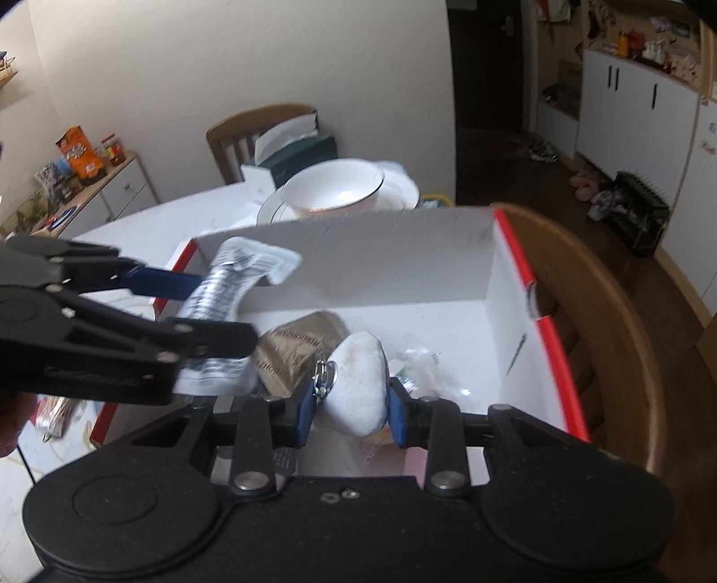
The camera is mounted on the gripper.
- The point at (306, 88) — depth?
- Around 1005 mm.
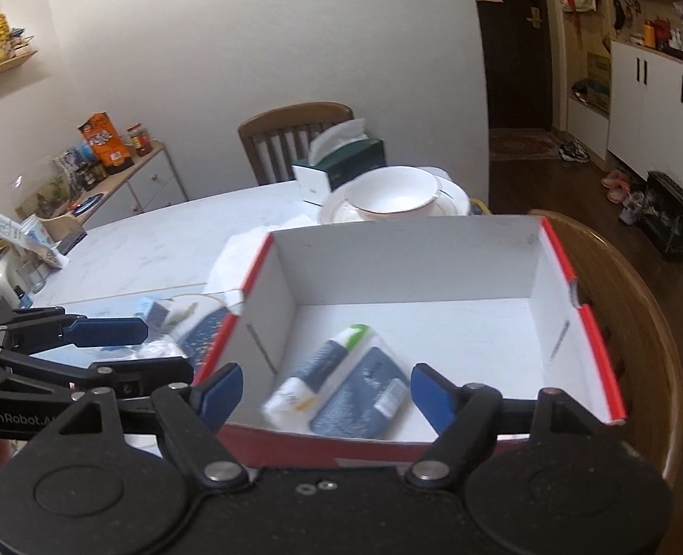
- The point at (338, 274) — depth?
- Around 381 mm.
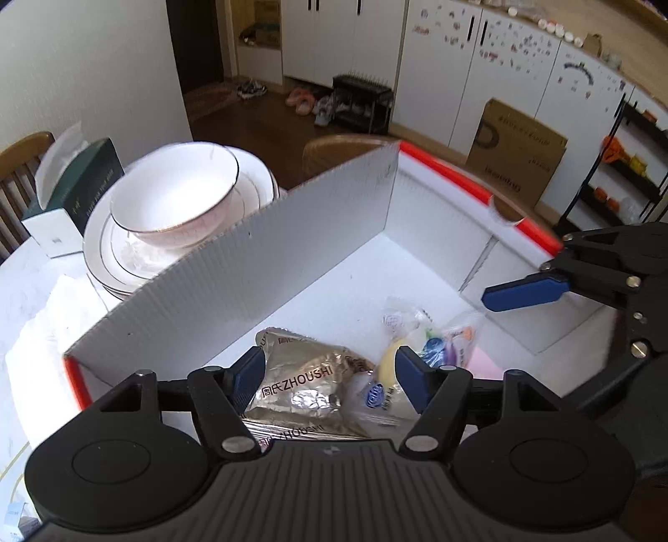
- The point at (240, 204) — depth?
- Around 286 mm.
